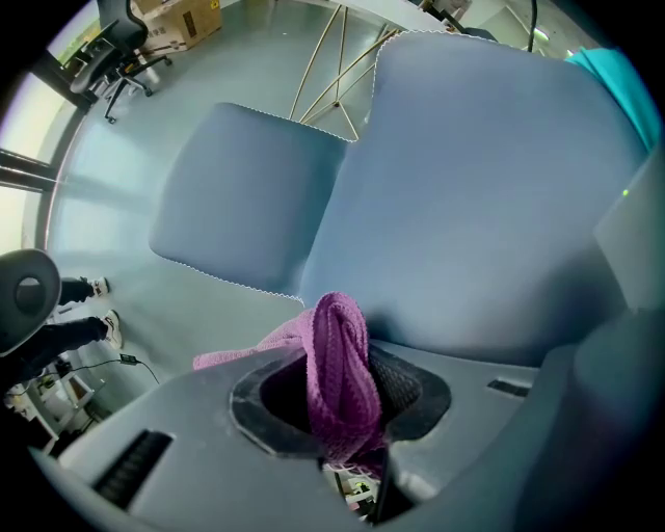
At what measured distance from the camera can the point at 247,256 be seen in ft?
0.933

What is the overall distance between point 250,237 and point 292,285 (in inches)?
4.96

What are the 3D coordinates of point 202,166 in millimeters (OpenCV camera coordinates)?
(-274, -201, 234)

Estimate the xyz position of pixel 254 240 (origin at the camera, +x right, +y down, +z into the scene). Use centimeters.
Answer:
(-15.8, -4.6, 28.4)

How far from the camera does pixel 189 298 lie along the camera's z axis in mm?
619

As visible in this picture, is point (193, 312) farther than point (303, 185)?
Yes

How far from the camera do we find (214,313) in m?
0.660

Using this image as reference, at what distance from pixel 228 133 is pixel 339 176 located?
264 mm

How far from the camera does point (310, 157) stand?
0.967ft

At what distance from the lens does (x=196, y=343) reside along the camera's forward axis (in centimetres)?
64.3

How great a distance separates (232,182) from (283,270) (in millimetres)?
206

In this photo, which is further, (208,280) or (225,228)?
(208,280)

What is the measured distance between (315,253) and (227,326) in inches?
28.42

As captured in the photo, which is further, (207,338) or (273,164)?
(207,338)

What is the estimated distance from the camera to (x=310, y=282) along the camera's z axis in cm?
29.1

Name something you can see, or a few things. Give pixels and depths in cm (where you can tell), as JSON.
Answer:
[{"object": "folded cloth", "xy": [338, 369]}, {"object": "seat", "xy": [244, 197], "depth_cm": 26.8}]

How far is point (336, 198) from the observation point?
0.288 meters

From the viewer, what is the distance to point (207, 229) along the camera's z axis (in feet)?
0.836
